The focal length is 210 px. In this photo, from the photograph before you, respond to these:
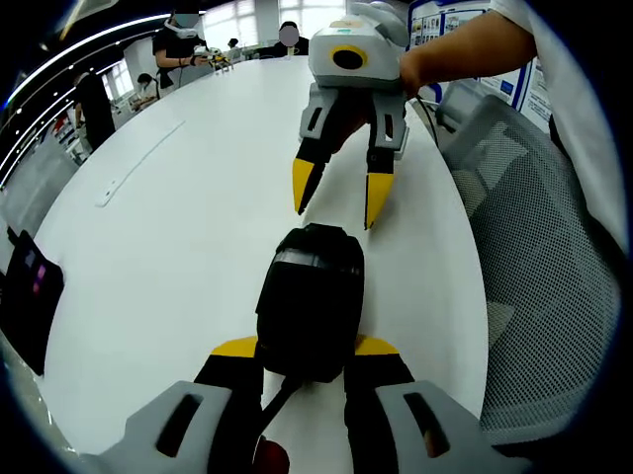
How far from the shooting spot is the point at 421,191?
0.239 m

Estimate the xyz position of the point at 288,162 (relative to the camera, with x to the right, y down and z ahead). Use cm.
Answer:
(-3.1, -10.5, 27.1)

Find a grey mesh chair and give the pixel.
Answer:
(534, 246)

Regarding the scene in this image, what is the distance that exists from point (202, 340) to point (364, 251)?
0.167 meters

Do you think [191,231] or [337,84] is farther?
[191,231]

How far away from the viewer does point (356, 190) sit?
238 mm

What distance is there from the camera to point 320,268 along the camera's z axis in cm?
8.1

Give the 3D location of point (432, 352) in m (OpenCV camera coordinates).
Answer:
(0.103, 0.095, 0.137)

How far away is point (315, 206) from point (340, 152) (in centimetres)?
11.6

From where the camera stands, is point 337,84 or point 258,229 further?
point 258,229

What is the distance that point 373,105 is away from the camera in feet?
0.512

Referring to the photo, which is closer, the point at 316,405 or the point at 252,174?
the point at 316,405

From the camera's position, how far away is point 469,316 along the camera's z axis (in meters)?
0.150

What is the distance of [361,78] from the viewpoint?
0.129 meters

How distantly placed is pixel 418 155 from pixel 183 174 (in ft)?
1.229

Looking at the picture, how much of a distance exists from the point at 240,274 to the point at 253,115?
0.369 metres

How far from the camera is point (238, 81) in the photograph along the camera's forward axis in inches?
25.60

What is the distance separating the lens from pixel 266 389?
125 millimetres
